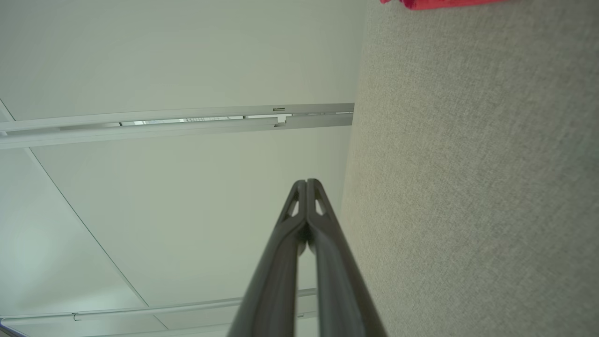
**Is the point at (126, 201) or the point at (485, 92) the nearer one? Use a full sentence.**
In this photo, of the point at (126, 201) and the point at (485, 92), the one closer to the camera is the point at (485, 92).

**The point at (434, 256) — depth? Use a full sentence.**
Along the camera's viewing axis, the point at (434, 256) is 7.1 inches out.

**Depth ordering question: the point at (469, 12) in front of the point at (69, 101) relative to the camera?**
yes

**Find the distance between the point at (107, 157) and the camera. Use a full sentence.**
The point at (107, 157) lies at roughly 24.0 inches from the camera.

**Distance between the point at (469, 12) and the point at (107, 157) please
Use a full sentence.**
The segment joining the point at (469, 12) and the point at (107, 157) has a length of 30.8 inches.

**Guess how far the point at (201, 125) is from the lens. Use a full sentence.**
The point at (201, 125) lies at roughly 23.5 inches from the camera.

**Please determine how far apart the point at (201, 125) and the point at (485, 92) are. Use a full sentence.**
The direct distance between the point at (201, 125) and the point at (485, 92) works out to 23.3 inches.

